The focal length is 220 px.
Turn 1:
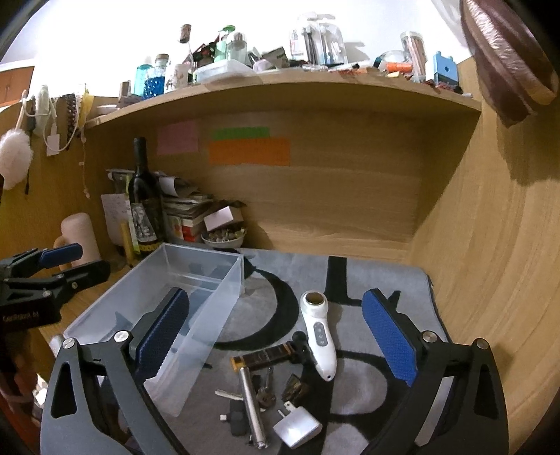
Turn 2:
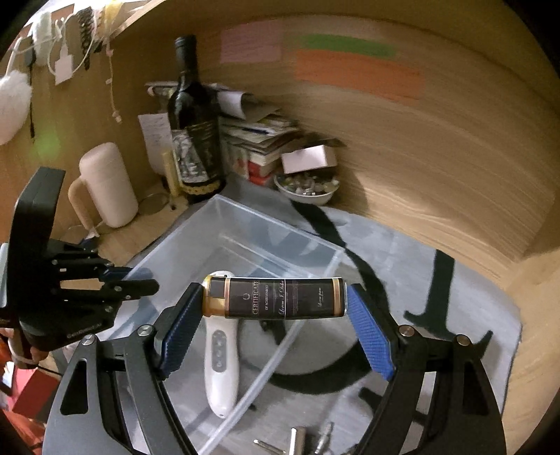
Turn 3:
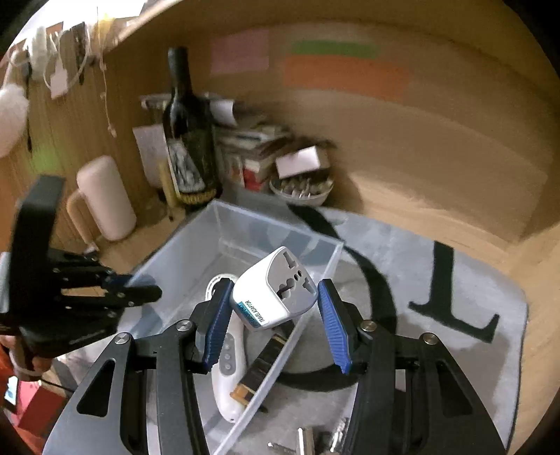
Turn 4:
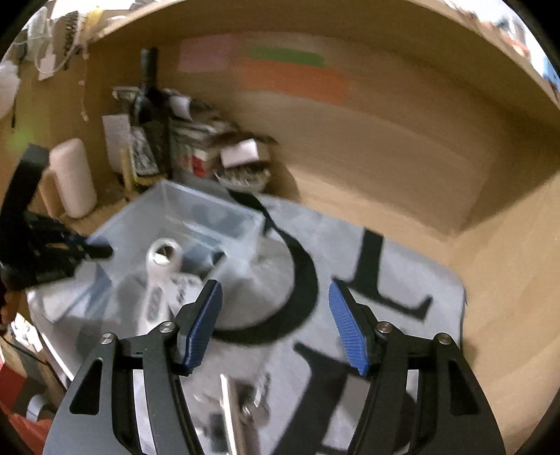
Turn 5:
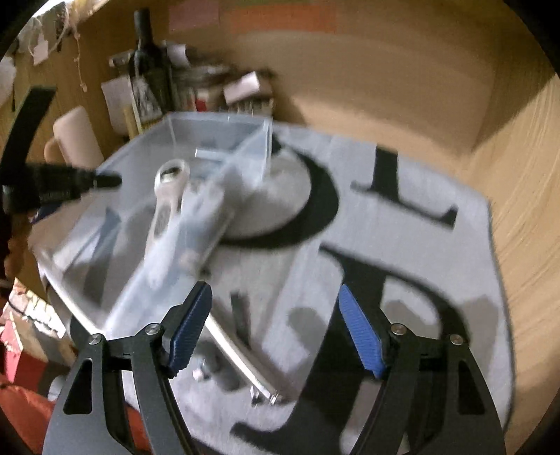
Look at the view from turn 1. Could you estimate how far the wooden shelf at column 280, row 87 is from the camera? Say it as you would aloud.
Twenty-five centimetres.
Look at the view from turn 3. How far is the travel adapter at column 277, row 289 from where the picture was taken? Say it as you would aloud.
Ten centimetres.
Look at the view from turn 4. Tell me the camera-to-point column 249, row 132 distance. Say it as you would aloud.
Thirty-eight centimetres.
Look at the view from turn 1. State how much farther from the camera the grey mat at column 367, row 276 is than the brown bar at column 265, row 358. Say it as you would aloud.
Seventeen centimetres.
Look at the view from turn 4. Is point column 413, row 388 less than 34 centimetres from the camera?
Yes.
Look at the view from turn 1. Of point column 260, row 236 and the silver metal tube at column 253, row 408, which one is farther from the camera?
Point column 260, row 236.
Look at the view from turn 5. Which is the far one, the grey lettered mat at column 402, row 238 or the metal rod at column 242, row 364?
The grey lettered mat.
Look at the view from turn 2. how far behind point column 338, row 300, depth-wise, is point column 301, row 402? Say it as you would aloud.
Five centimetres.
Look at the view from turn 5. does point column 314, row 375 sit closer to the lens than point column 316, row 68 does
Yes.
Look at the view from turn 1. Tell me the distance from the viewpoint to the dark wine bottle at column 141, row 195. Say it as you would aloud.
Thirty-eight centimetres.
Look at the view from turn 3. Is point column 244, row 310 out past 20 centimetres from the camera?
No.
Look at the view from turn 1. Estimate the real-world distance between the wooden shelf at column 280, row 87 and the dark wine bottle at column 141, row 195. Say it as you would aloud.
Thirty-four centimetres.
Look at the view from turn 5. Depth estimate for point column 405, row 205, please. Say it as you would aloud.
Twenty-five centimetres.
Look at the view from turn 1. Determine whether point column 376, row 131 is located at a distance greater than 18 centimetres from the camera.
Yes.
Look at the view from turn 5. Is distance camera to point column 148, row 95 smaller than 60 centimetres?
Yes.
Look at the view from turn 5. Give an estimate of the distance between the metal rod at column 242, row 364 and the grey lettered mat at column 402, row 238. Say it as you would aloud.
Twenty-one centimetres.
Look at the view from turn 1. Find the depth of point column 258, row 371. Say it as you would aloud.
Twenty-three centimetres.
